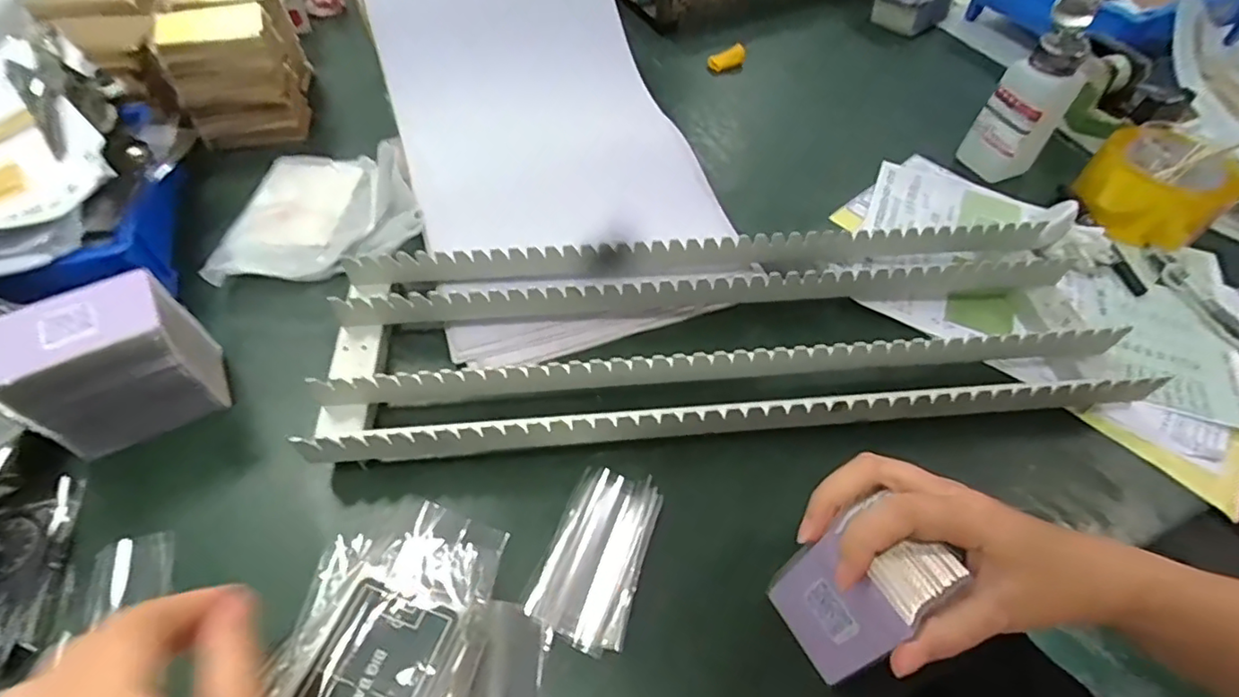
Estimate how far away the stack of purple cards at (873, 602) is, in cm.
30.3
